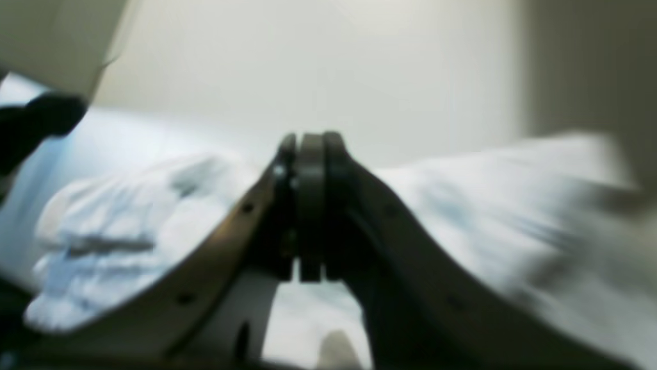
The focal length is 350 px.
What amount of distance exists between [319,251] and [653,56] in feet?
0.737

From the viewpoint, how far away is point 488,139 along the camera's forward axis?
0.230 m

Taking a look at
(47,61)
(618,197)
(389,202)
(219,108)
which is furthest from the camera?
(47,61)

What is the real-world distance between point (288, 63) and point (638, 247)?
1.034 feet

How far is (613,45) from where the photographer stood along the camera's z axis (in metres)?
0.208

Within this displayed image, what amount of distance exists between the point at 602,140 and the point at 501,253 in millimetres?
83

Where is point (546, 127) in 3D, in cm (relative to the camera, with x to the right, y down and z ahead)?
(13.1, -3.5, 21.5)

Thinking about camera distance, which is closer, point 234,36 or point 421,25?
point 421,25

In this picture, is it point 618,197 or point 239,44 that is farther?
point 239,44

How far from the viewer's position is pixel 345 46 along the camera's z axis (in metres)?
0.328

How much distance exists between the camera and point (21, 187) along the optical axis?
2.480ft

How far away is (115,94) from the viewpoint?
0.612 meters

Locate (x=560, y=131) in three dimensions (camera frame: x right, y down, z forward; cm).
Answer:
(13.7, -3.1, 21.0)

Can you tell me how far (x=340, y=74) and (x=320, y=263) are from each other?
0.254 metres

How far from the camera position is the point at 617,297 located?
0.568 ft

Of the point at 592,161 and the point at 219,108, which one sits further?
the point at 219,108

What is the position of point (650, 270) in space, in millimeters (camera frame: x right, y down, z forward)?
(153, 41, 170)

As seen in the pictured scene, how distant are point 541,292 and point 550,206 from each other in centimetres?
4.8

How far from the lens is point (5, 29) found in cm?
57.6

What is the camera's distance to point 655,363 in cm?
15.8

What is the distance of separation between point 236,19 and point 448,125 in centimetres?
34.3

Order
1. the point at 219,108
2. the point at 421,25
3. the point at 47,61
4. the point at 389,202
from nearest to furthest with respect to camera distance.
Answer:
the point at 389,202 < the point at 421,25 < the point at 219,108 < the point at 47,61

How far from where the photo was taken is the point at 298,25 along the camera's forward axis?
14.91 inches
